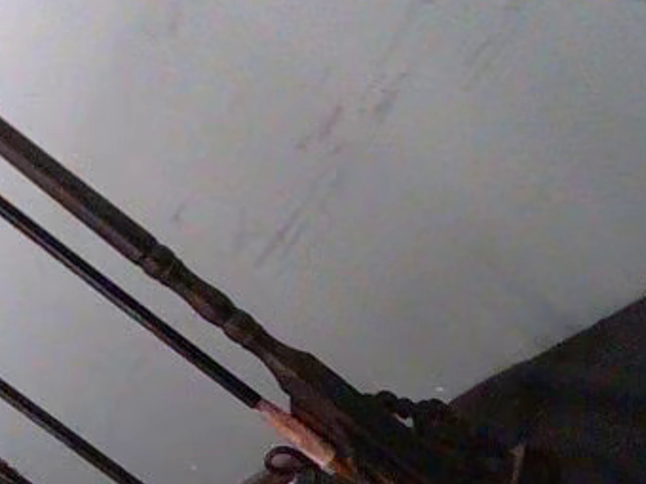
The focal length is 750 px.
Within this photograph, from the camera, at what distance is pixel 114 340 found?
60.4cm

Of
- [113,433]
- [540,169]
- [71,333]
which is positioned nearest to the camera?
[540,169]

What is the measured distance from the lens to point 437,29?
357 mm

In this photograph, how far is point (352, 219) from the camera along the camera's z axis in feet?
1.451

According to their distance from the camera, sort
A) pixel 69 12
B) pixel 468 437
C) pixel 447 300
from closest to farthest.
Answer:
pixel 468 437 → pixel 69 12 → pixel 447 300

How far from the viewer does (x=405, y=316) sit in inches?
18.68

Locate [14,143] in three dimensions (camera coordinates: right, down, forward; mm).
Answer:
(-116, -37, 278)

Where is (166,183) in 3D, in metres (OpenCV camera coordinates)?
(-0.100, -0.037, 0.476)

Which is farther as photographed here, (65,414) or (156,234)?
(65,414)

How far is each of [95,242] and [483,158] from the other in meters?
0.288

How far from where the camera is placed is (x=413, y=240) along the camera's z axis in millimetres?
435

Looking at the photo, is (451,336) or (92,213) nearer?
(92,213)

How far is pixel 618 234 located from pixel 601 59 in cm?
9.3

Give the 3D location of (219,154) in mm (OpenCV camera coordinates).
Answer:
(-62, -51, 447)

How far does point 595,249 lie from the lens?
1.306 ft

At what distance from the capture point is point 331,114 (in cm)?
40.3

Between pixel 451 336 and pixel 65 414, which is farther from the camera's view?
pixel 65 414

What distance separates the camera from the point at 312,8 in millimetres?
372

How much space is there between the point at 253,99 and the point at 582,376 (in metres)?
0.224

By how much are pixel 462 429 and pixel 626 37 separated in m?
0.182

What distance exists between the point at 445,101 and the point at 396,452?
175 millimetres

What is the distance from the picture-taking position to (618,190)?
37.4 centimetres

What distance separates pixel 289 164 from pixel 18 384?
1.428 feet
